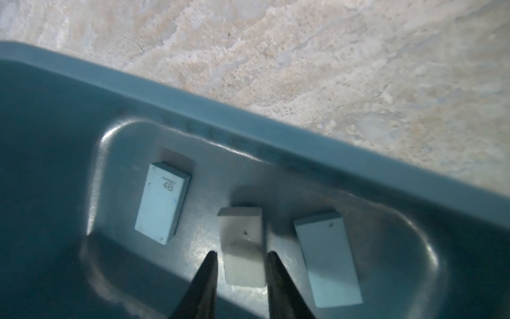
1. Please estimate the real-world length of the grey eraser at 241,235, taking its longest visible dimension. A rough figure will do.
4 cm
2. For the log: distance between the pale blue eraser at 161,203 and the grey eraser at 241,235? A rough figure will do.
5 cm
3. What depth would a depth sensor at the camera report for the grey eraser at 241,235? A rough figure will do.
10 cm
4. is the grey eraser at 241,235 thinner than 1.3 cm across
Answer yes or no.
no
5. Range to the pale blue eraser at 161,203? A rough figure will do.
11 cm
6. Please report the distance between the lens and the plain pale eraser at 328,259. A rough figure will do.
9 cm
